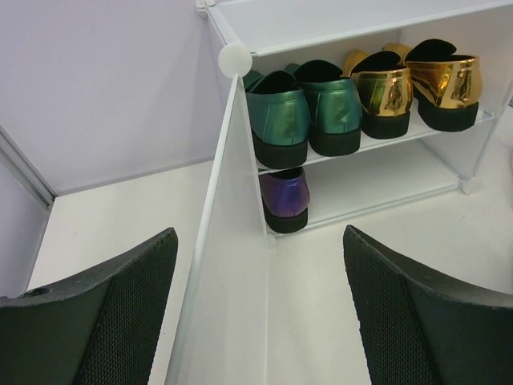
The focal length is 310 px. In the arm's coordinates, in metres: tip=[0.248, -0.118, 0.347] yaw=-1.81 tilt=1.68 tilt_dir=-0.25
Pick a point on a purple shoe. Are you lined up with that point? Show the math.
Purple shoe: at (285, 194)
Where the gripper would land if it went straight down: below the picture
Offset right in the picture: about 0.019 m
Offset up in the picture: about 0.264 m
Picture right, in the arm's axes = (cos(yaw), sin(yaw)) = (cos(-1.81), sin(-1.81)) = (-0.237, -0.972)
Picture up, in the arm's axes = (-sin(yaw), cos(yaw)) = (0.972, -0.237)
Move = offset right * picture right + offset up * picture up = 0.019 * (-0.237, -0.972) + 0.264 * (0.972, -0.237) = (0.252, -0.081) m
Target = tip + move = (0.248, -0.118) + (0.252, -0.081) = (0.500, -0.199) m
Distance to move = sqrt(0.252^2 + (-0.081)^2) = 0.265 m
Lined up (within 0.02 m)? 0.265 >= 0.02, so no
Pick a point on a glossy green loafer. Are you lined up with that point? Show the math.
Glossy green loafer: at (330, 92)
Where the gripper would land if it went straight down: below the picture
Offset right in the picture: about 0.088 m
Offset up in the picture: about 0.305 m
Picture right, in the arm's axes = (cos(yaw), sin(yaw)) = (cos(-1.81), sin(-1.81)) = (-0.237, -0.972)
Picture up, in the arm's axes = (-sin(yaw), cos(yaw)) = (0.972, -0.237)
Move = offset right * picture right + offset up * picture up = 0.088 * (-0.237, -0.972) + 0.305 * (0.972, -0.237) = (0.276, -0.158) m
Target = tip + move = (0.248, -0.118) + (0.276, -0.158) = (0.524, -0.276) m
Distance to move = sqrt(0.276^2 + (-0.158)^2) = 0.318 m
Lined up (within 0.02 m)? 0.318 >= 0.02, so no
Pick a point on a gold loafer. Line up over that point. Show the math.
Gold loafer: at (446, 78)
Where the gripper would land if it went straight down: below the picture
Offset right in the picture: about 0.261 m
Offset up in the picture: about 0.344 m
Picture right, in the arm's axes = (cos(yaw), sin(yaw)) = (cos(-1.81), sin(-1.81)) = (-0.237, -0.972)
Picture up, in the arm's axes = (-sin(yaw), cos(yaw)) = (0.972, -0.237)
Move = offset right * picture right + offset up * picture up = 0.261 * (-0.237, -0.972) + 0.344 * (0.972, -0.237) = (0.273, -0.335) m
Target = tip + move = (0.248, -0.118) + (0.273, -0.335) = (0.521, -0.453) m
Distance to move = sqrt(0.273^2 + (-0.335)^2) = 0.432 m
Already lined up (within 0.02 m)? 0.432 >= 0.02, so no
